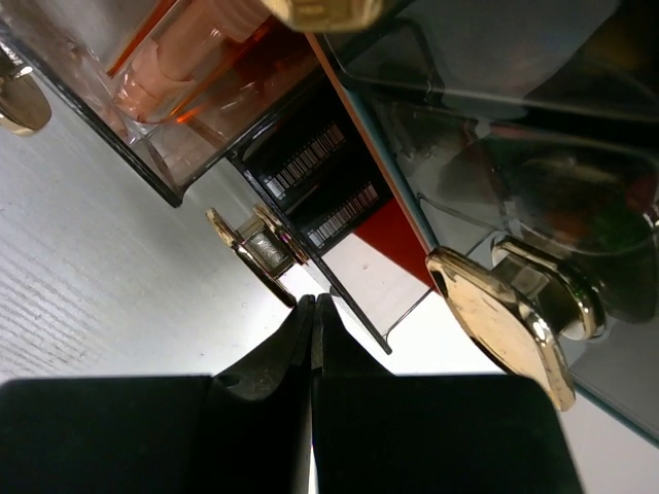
How much distance lies between the surface at [297, 362] and the surface at [495, 393], point to point? Roughly is fine. Answer: About 57 millimetres
depth of the surface at [467, 421]
Roughly is fine. Answer: About 31 millimetres
What depth does the camera see the surface at [506, 157] at? Roughly is fine. Answer: About 61 millimetres
